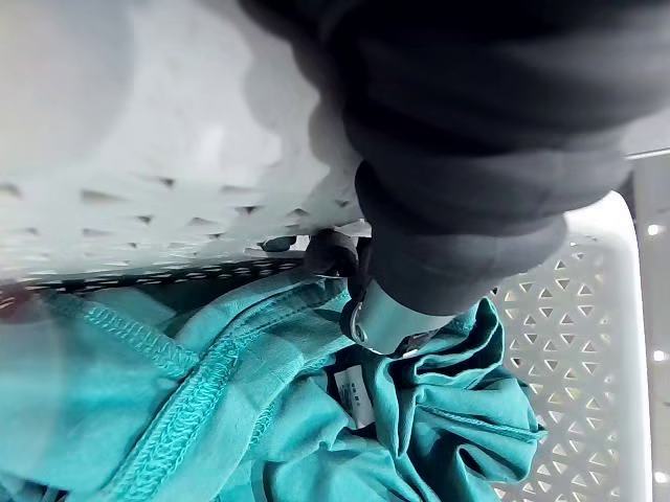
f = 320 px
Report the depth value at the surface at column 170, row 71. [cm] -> 3.9 cm
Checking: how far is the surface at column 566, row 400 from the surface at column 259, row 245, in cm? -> 19.5 cm
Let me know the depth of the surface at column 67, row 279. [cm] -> 10.6 cm
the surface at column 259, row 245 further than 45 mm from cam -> Yep
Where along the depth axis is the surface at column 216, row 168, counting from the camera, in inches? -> 2.2 in
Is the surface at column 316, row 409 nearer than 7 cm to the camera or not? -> Nope
